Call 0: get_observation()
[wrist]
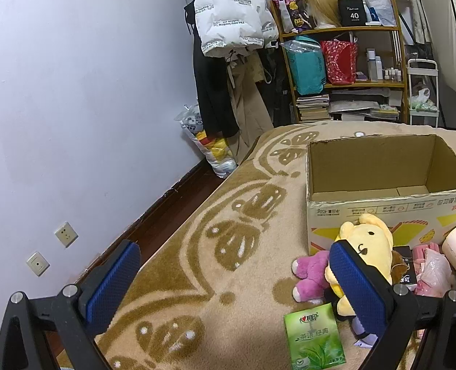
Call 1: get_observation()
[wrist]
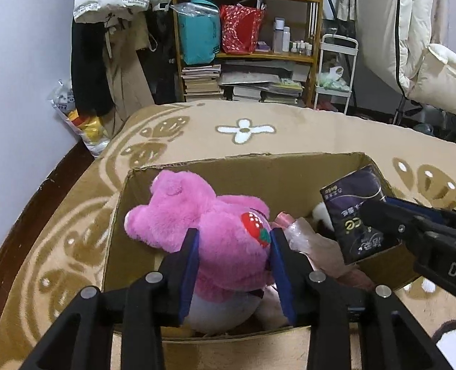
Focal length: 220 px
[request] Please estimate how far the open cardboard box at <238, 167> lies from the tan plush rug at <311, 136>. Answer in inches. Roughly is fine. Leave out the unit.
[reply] 11
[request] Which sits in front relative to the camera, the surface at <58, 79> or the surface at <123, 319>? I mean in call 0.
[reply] surface at <123, 319>
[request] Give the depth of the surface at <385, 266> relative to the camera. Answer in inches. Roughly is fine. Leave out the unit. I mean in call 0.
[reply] 6
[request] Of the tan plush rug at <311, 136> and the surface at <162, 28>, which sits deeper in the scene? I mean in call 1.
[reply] surface at <162, 28>
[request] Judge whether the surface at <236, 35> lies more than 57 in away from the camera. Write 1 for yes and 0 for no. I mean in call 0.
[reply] 0
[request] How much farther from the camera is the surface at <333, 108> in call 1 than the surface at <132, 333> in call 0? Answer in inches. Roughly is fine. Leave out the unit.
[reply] 37
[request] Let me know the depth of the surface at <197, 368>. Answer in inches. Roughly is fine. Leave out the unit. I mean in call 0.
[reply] 8
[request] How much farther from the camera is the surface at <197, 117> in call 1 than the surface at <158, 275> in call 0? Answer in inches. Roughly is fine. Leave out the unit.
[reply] 6
